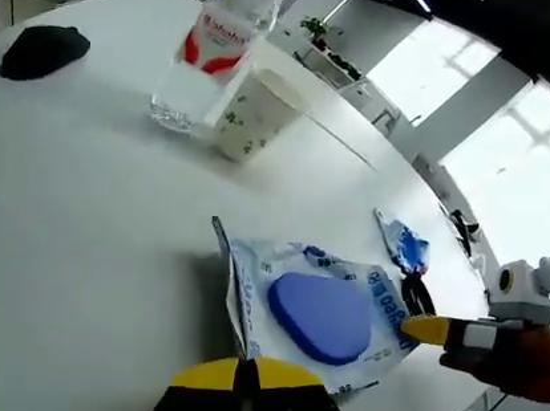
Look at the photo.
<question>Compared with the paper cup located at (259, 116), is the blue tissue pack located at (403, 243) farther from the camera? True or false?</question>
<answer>True.</answer>
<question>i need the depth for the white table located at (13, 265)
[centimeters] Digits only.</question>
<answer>9.0</answer>
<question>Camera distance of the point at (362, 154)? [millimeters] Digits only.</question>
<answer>657</answer>
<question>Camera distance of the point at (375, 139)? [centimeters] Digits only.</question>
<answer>97.9</answer>
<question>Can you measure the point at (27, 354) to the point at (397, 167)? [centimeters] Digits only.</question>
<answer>108.6</answer>
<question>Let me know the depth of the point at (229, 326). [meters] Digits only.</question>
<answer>0.157</answer>
